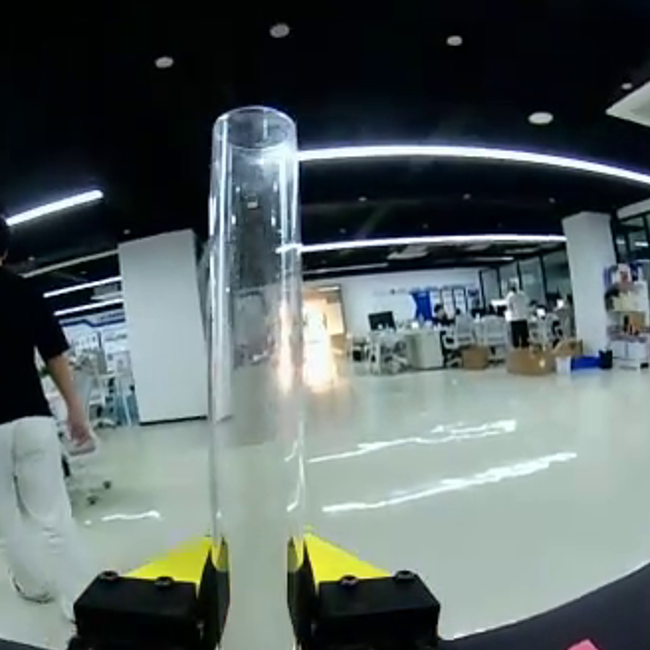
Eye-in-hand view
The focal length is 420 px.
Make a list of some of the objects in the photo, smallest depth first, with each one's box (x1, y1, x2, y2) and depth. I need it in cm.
1. cardboard box: [507, 349, 555, 377]; 517.9 cm
2. white office chair: [476, 315, 509, 359]; 555.1 cm
3. cardboard box: [462, 345, 489, 371]; 570.4 cm
4. white office chair: [365, 333, 384, 375]; 580.6 cm

